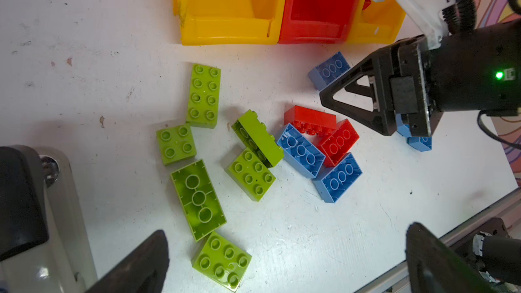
Prompt: Would a line sliding down from the top of the photo reach the lime green lego located at (221,260) before the lime green brick located at (201,116)?
Response: no

Prompt: Which direction in the camera image, right or left, would you advise sending the gripper so it ends up farther from the lime green brick located at (201,116)?
Response: right

